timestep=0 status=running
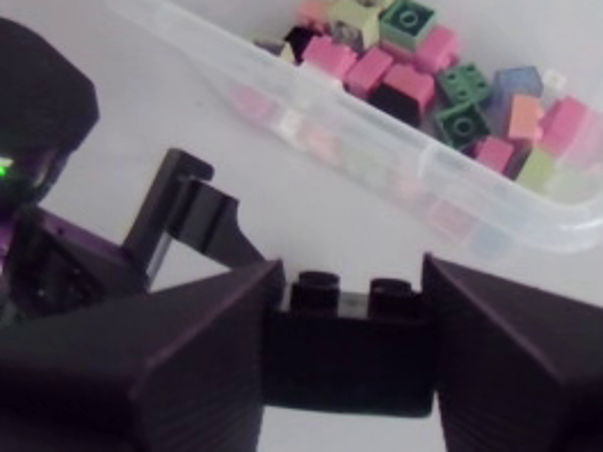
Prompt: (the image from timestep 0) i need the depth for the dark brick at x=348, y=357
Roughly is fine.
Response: ~10 centimeters.

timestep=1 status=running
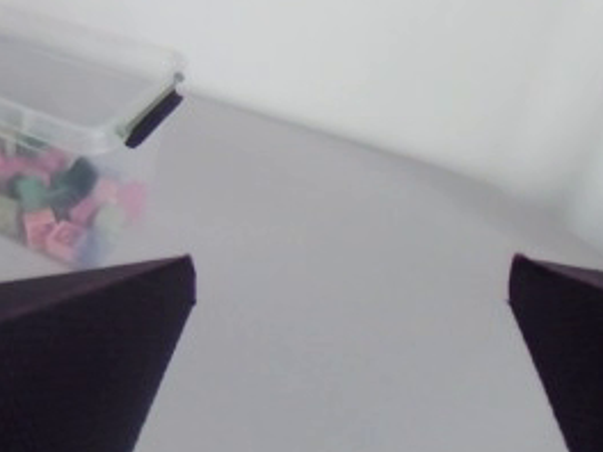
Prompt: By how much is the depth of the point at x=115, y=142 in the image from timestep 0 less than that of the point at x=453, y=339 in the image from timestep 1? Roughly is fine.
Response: 9 centimeters.

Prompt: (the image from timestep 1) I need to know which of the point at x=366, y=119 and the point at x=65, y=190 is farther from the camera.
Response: The point at x=366, y=119.

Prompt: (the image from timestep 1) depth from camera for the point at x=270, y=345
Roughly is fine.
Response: ~47 centimeters.

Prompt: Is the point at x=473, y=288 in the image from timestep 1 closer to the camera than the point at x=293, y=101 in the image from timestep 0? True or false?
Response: False.

